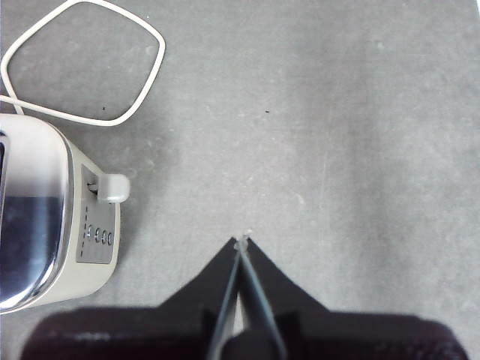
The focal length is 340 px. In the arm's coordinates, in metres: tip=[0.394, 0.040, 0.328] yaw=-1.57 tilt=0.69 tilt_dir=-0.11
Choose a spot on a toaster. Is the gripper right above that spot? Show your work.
Toaster: at (52, 226)
Spot straight below the gripper: (221, 274)
Gap right in the picture ≈ -0.130 m
Gap up in the picture ≈ 0.025 m
Picture right, in the arm's axes = (cos(yaw), sin(yaw)) = (cos(-1.57), sin(-1.57)) = (0.001, -1.000)
Picture up, in the arm's axes = (-sin(yaw), cos(yaw)) = (1.000, 0.001)
Move = gap right × picture right + gap up × picture up = -0.130 × (0.001, -1.000) + 0.025 × (1.000, 0.001) = (0.025, 0.130) m
Goal = tip + move = (0.394, 0.040) + (0.025, 0.130) = (0.419, 0.170) m
Length of the move = √(0.025² + 0.130²) = 0.132 m
Lined up (within 0.02 m)? 0.132 ≥ 0.02, so no
